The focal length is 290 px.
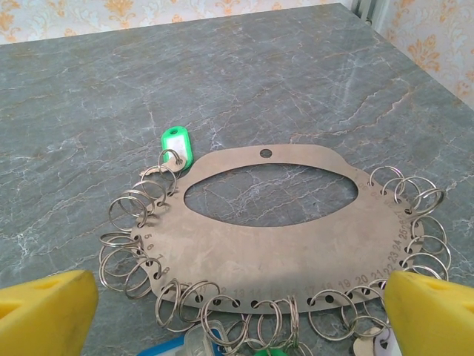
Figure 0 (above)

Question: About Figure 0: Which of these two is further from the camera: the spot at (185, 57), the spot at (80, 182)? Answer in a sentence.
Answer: Of the two, the spot at (185, 57) and the spot at (80, 182), the farther is the spot at (185, 57).

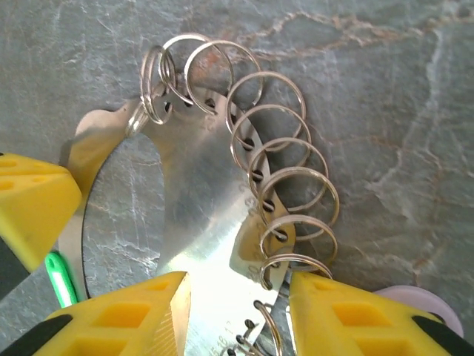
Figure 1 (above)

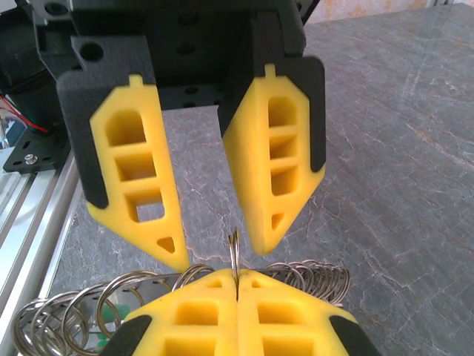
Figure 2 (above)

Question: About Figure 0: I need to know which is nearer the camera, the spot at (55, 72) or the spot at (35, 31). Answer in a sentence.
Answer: The spot at (55, 72) and the spot at (35, 31) differ in depth, and the closer of them is the spot at (55, 72).

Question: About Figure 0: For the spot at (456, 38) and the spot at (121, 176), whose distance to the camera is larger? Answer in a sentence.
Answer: In terms of distance to the camera, between the spot at (456, 38) and the spot at (121, 176) the larger belongs to the spot at (456, 38).

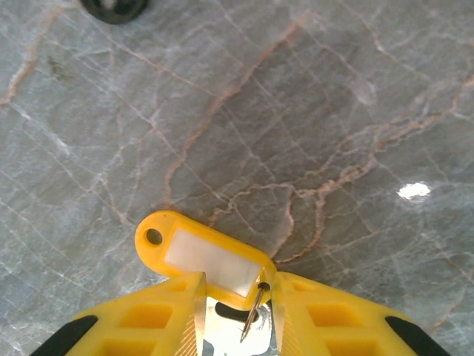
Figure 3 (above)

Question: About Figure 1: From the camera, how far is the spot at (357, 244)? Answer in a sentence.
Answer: The z-distance from the camera to the spot at (357, 244) is 0.083 m.

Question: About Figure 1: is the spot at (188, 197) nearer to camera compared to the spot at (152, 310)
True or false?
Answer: false

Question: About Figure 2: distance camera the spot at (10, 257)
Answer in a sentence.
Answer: In camera coordinates, the spot at (10, 257) has a depth of 0.269 m.

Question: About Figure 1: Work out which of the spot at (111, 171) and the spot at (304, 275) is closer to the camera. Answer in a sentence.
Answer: Looking at the spot at (111, 171) and the spot at (304, 275), the camera sits closer to the spot at (304, 275).

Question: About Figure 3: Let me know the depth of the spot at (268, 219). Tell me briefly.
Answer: The spot at (268, 219) sits 0.088 m from the camera.

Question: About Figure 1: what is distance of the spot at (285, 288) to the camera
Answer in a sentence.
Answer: Looking through the camera, the spot at (285, 288) is about 0.098 m away.

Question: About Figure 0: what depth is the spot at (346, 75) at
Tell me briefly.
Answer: The depth at the spot at (346, 75) is 0.289 m.

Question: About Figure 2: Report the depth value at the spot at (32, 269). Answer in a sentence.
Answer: The photo places the spot at (32, 269) at a depth of 0.258 m.

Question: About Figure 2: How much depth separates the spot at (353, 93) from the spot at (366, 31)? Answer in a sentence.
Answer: The distance from the camera to the spot at (366, 31) exceeds that to the spot at (353, 93) by 0.143 m.

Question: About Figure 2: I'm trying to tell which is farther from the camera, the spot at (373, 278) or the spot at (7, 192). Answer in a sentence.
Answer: When the spot at (373, 278) and the spot at (7, 192) are compared by camera distance, the farther is the spot at (7, 192).

